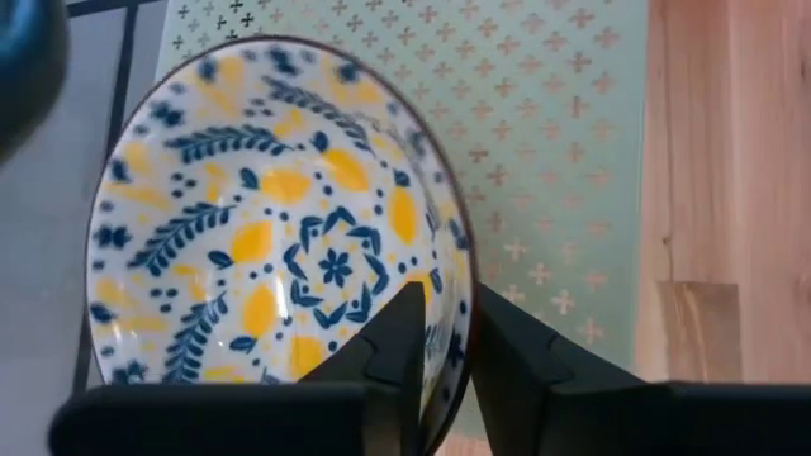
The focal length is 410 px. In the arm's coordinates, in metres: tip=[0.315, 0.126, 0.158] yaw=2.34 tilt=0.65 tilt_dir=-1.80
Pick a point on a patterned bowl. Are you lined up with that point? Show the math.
Patterned bowl: pixel (276, 207)
Going straight down, the gripper lands at: (525, 305)
Error right in the picture: about -0.072 m
Error up in the picture: about 0.038 m
Picture right, in the arm's axes = (cos(yaw), sin(yaw)) = (cos(2.34), sin(2.34)) = (-0.696, 0.718)
Picture up, in the arm's axes = (-sin(yaw), cos(yaw)) = (-0.718, -0.696)
Move = error right * picture right + error up * picture up = -0.072 * (-0.696, 0.718) + 0.038 * (-0.718, -0.696) = (0.023, -0.078) m
Target = tip + move = (0.315, 0.126) + (0.023, -0.078) = (0.338, 0.048) m
Length of the move = sqrt(0.023^2 + (-0.078)^2) = 0.081 m
Lined up (within 0.02 m)? 0.081 >= 0.02, so no
